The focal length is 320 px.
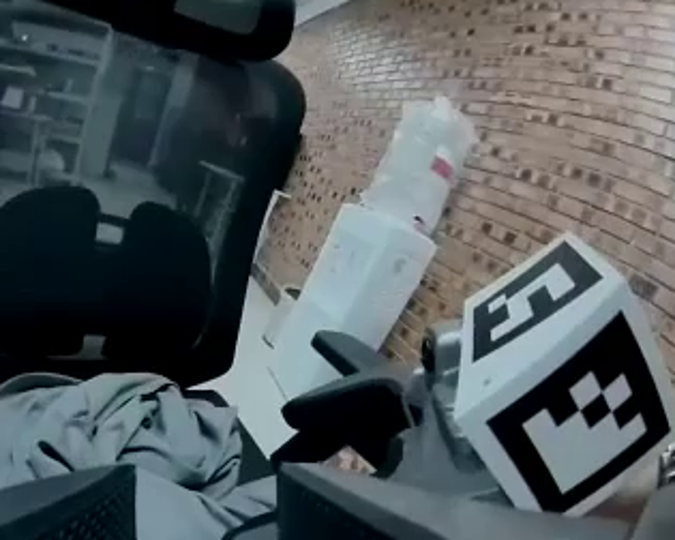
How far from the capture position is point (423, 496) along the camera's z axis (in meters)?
0.067

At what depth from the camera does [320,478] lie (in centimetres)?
7.6

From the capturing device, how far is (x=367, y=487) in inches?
2.80

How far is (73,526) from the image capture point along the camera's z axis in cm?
3.6

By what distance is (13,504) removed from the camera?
0.030 metres

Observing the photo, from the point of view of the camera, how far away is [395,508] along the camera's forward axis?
2.43 inches

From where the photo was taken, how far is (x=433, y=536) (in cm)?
5.3

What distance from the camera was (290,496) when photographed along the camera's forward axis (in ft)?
0.260
